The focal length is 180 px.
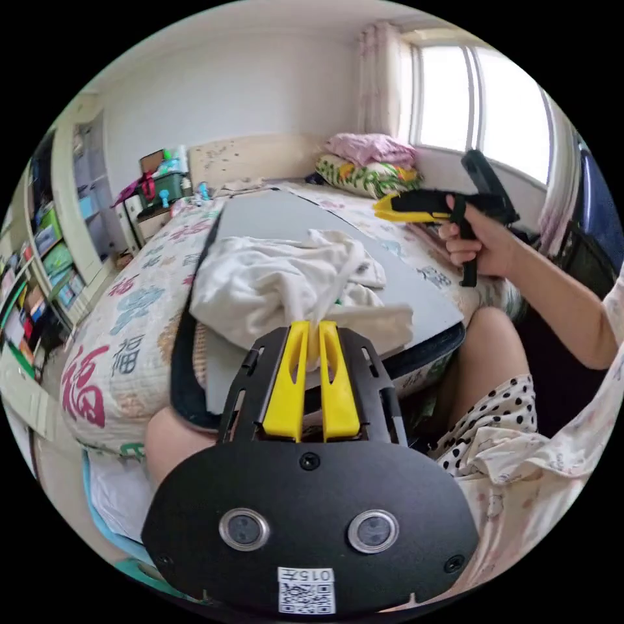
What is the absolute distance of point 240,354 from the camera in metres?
0.283

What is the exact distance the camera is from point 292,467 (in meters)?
0.044

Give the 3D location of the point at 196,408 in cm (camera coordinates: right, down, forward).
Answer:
(-17.3, 13.3, 21.8)

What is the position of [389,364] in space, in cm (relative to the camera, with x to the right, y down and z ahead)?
(12.5, 7.7, 28.1)

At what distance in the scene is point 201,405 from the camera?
0.222 m

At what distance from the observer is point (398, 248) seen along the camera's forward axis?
620 millimetres

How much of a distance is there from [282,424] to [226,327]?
0.267 metres

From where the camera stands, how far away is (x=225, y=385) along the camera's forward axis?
24.4 cm

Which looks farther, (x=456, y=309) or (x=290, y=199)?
(x=290, y=199)

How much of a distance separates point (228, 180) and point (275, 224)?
2160 mm

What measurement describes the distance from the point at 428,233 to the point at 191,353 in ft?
3.191

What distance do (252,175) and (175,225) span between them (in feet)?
5.401

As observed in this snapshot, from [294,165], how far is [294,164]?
0.015 metres

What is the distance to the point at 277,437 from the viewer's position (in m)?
0.060

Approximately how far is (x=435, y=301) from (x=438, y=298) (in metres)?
0.022

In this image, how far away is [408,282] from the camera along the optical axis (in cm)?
42.4

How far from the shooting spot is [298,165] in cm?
207.9

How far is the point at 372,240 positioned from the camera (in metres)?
0.593

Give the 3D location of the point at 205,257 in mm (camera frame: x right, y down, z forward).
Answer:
(-373, -212, 547)

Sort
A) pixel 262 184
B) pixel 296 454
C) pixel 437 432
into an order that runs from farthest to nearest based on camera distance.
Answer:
1. pixel 262 184
2. pixel 437 432
3. pixel 296 454

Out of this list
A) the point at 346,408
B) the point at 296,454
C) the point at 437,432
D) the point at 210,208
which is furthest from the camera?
the point at 210,208

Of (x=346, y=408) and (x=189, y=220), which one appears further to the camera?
(x=189, y=220)

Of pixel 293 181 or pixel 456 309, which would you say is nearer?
pixel 456 309
